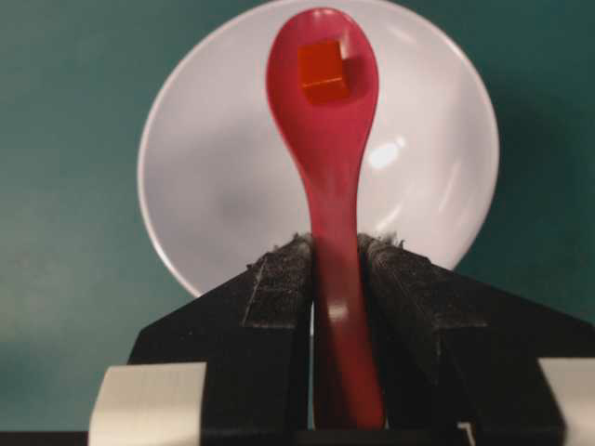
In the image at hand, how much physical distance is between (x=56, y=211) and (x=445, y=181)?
218 mm

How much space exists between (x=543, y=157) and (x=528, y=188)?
1.8cm

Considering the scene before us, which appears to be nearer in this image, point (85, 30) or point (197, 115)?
point (197, 115)

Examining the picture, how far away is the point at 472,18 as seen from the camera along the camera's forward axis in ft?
1.067

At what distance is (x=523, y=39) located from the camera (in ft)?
1.039

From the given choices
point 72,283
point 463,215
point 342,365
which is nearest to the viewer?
point 342,365

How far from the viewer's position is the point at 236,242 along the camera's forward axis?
0.286 metres

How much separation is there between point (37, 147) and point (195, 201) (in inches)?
5.40

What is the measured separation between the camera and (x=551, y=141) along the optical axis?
0.299 metres

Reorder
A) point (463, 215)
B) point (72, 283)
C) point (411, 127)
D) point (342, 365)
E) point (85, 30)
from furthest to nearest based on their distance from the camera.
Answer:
point (85, 30)
point (72, 283)
point (411, 127)
point (463, 215)
point (342, 365)

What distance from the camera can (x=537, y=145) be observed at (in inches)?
11.82

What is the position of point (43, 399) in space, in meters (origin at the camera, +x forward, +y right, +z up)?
(0.316, -0.131, -0.088)

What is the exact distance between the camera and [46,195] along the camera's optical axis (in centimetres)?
34.9

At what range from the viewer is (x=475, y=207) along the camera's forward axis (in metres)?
0.234

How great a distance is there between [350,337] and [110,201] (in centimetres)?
23.5

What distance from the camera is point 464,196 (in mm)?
247

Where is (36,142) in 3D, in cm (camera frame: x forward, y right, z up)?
(36.1, -15.4, 5.3)

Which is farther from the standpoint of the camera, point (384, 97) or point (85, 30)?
point (85, 30)

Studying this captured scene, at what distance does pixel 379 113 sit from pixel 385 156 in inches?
0.84

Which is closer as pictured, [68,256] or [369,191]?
[369,191]

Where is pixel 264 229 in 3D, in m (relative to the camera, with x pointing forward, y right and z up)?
(0.296, -0.014, 0.001)

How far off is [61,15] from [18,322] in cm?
19.5

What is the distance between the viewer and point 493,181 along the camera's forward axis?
22.8 centimetres
